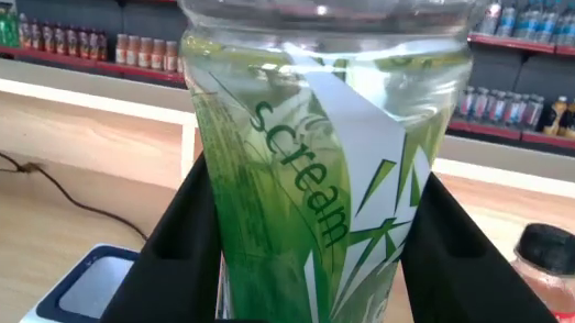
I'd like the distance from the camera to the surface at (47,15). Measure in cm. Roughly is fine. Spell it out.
Two hundred sixteen centimetres.
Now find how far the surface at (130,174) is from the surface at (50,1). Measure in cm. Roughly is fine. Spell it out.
Two hundred thirteen centimetres.
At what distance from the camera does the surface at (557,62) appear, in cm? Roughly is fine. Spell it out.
One hundred sixty-four centimetres.
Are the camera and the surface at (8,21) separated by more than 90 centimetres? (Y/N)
Y.
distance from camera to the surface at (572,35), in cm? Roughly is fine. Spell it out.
One hundred fifty-five centimetres.
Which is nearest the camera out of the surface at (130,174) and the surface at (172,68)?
The surface at (130,174).
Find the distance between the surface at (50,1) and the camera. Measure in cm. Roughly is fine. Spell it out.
Two hundred twelve centimetres.
